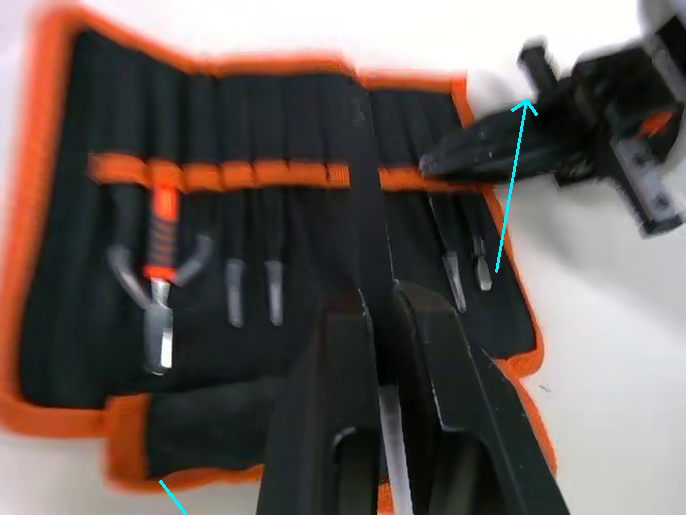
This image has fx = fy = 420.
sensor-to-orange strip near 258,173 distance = 18.0 centimetres.
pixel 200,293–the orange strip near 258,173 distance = 5.7 centimetres.
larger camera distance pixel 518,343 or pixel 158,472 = Pixel 518,343.
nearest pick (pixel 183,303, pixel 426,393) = Pixel 426,393.
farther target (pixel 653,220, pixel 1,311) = Pixel 653,220.
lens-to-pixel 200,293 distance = 15.6 centimetres.
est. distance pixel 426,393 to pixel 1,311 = 14.7 centimetres.
